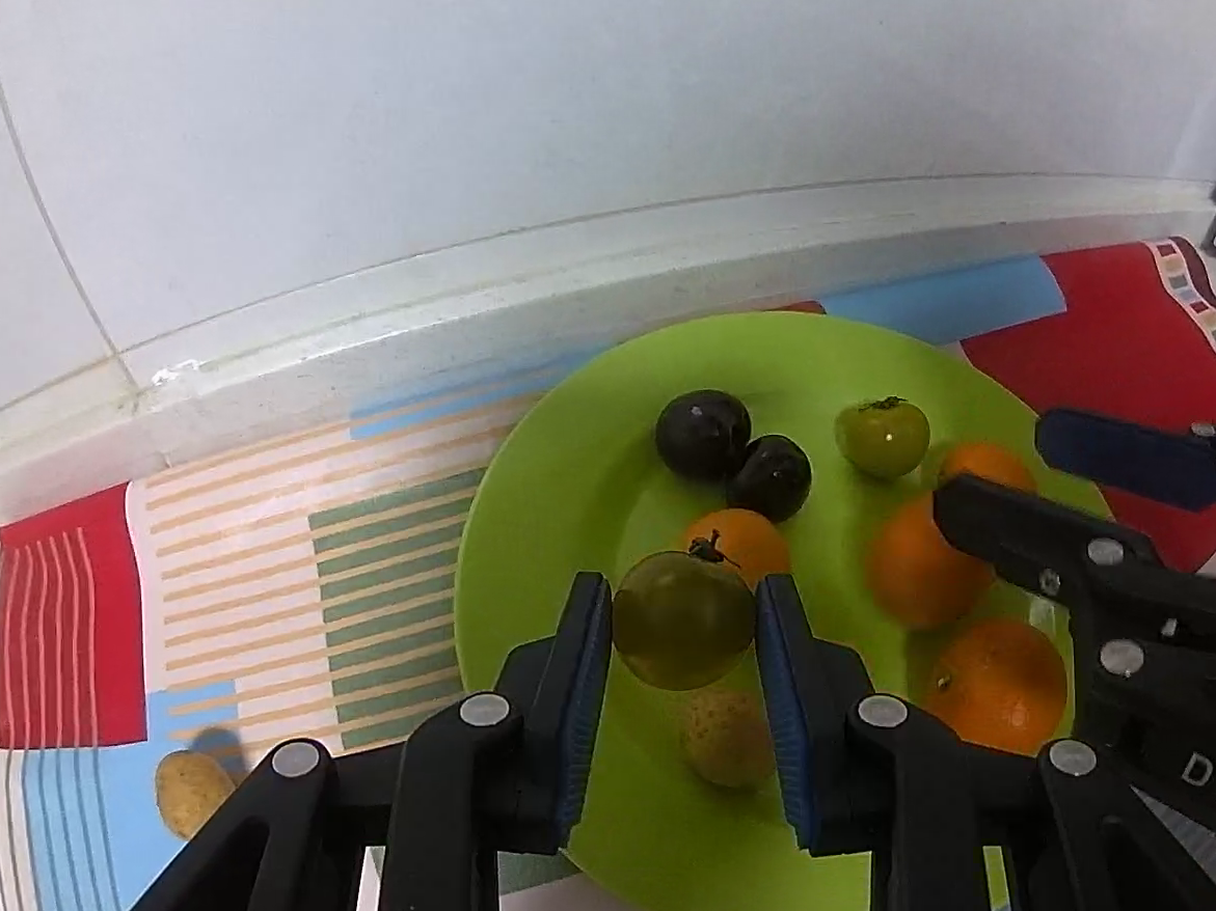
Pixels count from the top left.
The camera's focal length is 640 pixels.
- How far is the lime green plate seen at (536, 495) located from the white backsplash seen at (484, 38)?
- 0.137 metres
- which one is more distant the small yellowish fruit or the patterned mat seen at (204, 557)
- the patterned mat
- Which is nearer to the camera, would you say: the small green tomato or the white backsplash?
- the white backsplash
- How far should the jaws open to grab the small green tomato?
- 0.032 metres
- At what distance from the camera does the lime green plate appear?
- 0.188 metres
